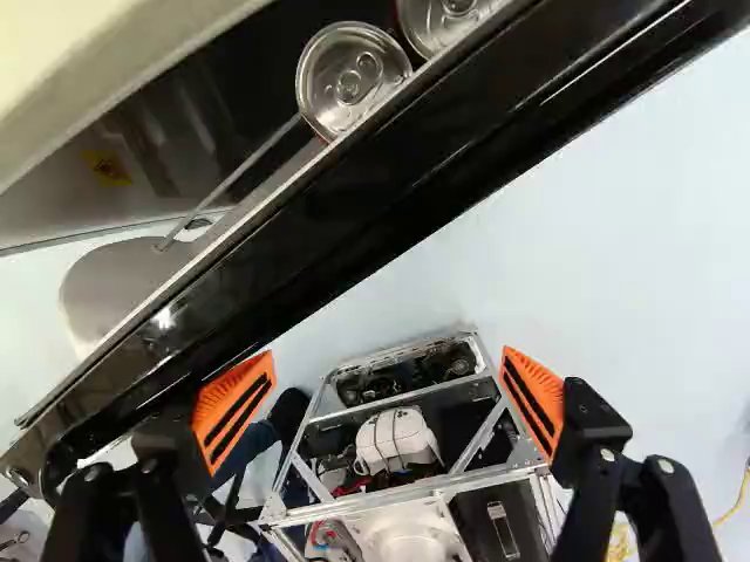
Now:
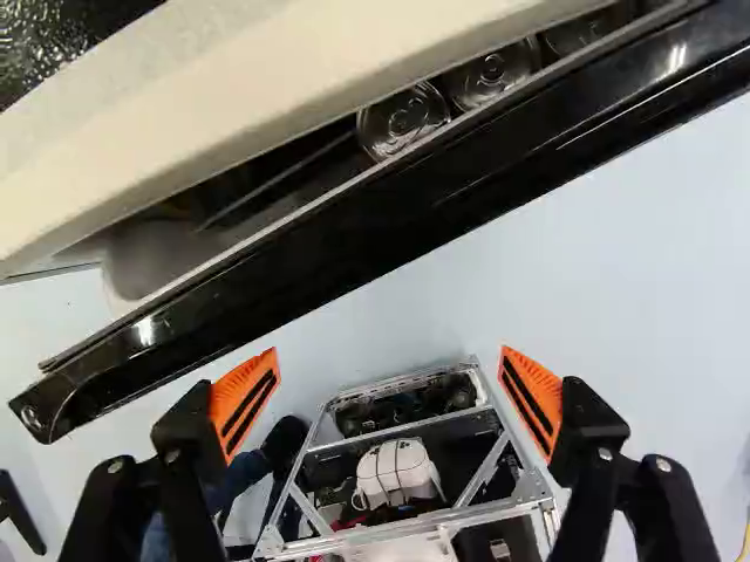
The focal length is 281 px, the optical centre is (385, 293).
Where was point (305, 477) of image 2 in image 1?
[308, 445]
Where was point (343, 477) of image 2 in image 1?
[345, 444]
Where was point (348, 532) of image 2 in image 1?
[348, 498]
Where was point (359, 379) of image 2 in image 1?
[359, 350]
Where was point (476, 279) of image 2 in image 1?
[475, 244]
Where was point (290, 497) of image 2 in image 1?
[292, 466]
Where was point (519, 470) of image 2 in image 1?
[516, 435]
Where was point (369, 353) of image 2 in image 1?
[367, 324]
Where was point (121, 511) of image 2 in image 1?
on the gripper
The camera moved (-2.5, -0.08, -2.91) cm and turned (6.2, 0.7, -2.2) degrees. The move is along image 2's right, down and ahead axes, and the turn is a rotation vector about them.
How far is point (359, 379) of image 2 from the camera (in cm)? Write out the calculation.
Match in image 1: (359, 350)
Lens distortion: small
With the camera's turn undone = (359, 350) rotated by (-6.2, -0.7, 2.2) degrees = (352, 381)
Parallax in x = 352 - 359 = -7 px, too small to triangulate
Depth by eye ≈ 102.1 cm
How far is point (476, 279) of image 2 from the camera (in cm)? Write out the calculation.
Match in image 1: (475, 244)
Lens distortion: small
With the camera's turn undone = (475, 244) rotated by (-6.2, -0.7, 2.2) degrees = (471, 278)
Parallax in x = 471 - 476 = -5 px, too small to triangulate
Depth by eye ≈ 90.3 cm
